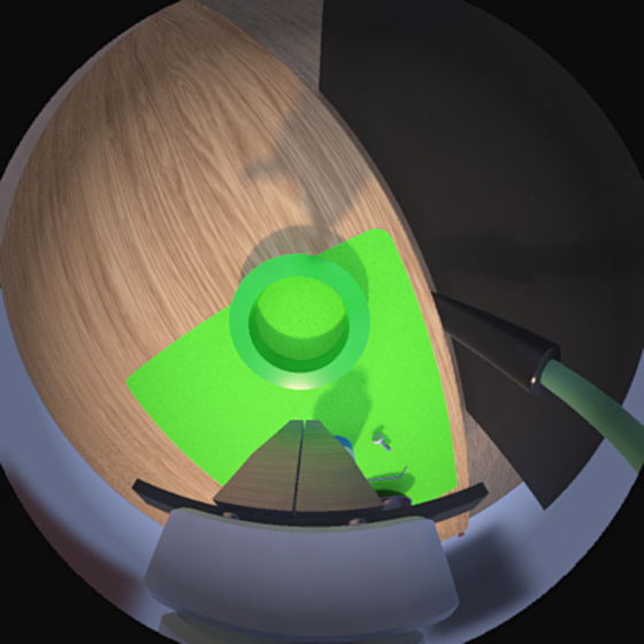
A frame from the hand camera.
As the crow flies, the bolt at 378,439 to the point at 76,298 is 43.9 cm.
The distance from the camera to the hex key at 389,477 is 25.7 cm.
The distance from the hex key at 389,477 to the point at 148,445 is 38.3 cm.
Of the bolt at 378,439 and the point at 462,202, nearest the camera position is the bolt at 378,439.
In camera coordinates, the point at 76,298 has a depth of 16.1 cm.
